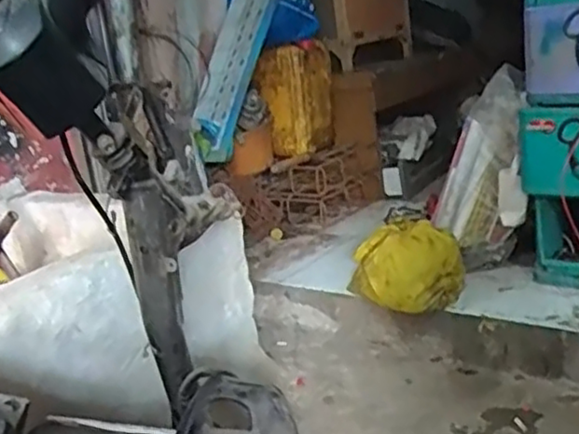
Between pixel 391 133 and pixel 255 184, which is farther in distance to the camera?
pixel 391 133

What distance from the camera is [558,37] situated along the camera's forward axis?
1471 mm

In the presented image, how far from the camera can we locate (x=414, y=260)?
1580mm

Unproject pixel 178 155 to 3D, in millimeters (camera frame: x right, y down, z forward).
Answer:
(-168, -94, 1052)

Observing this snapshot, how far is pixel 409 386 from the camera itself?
151.6 cm

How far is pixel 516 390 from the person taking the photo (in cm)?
143.3

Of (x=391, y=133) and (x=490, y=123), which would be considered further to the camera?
(x=391, y=133)

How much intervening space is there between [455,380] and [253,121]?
111.8 cm

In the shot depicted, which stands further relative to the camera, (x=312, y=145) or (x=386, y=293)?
(x=312, y=145)

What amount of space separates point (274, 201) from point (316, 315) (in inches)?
25.09

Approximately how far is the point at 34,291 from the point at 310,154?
1.498 m

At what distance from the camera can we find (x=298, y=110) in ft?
7.997

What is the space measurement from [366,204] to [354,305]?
2.892 feet

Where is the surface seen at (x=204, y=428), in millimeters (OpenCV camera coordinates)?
(-104, 260, 850)

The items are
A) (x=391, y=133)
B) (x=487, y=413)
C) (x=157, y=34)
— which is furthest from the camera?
(x=391, y=133)

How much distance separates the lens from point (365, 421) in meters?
1.377

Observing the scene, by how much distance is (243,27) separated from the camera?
2.411 m

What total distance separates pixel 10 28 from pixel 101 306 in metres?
0.555

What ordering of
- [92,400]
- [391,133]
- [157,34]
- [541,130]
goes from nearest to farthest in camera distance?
[92,400], [541,130], [157,34], [391,133]

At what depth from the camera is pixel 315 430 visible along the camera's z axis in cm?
136.8

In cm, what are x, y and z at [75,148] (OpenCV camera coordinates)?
(-25.8, -8.3, 83.9)

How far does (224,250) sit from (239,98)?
1.063m

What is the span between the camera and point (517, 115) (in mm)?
1565
